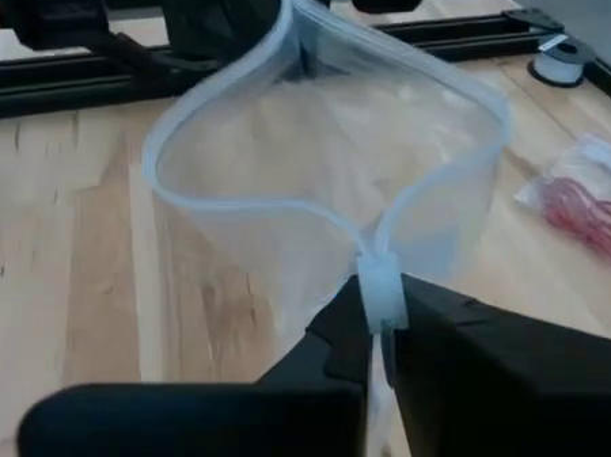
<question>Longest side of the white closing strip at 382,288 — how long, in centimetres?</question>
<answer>1.6cm.</answer>
